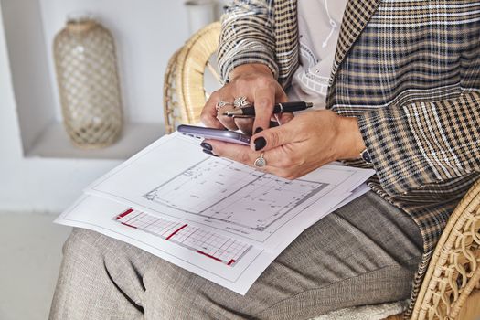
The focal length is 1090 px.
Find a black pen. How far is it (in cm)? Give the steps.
Position in the image: (276, 109)
Edges: (223, 114), (313, 104)
Size in the image = √((313 - 223)² + (114 - 104)²) = 91 px
Physical size ≈ 13.7 cm
Distance = focal length × physical size / size in the image = 1090 × 13.7 / 91 = 164.1 cm
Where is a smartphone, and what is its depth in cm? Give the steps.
Position in the image: (214, 134)
Edges: (177, 128), (249, 140)
Size in the image = √((249 - 177)² + (140 - 128)²) = 73 px
Physical size ≈ 10.4 cm
Distance = focal length × physical size / size in the image = 1090 × 10.4 / 73 = 155.3 cm
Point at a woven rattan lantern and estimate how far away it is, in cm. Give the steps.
Position in the image: (88, 82)
Edges: (80, 16), (97, 147)
Size in the image = √((97 - 80)² + (147 - 16)²) = 132 px
Physical size ≈ 35.5 cm
Distance = focal length × physical size / size in the image = 1090 × 35.5 / 132 = 293.1 cm
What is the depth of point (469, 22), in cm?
162.8
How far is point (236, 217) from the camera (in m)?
1.58
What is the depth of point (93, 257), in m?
1.59
